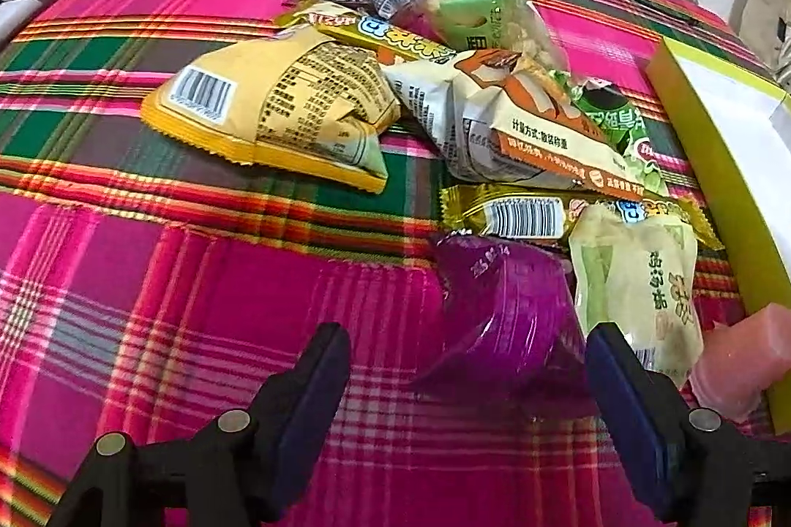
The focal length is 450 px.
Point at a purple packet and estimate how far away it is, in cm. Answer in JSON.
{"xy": [513, 344], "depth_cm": 12.2}
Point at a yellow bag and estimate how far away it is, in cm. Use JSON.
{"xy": [306, 103], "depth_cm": 13.7}
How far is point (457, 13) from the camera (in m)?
0.21
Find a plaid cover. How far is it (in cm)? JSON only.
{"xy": [78, 281], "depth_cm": 12.2}
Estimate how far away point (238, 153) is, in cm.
14.3
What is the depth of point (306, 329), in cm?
14.0
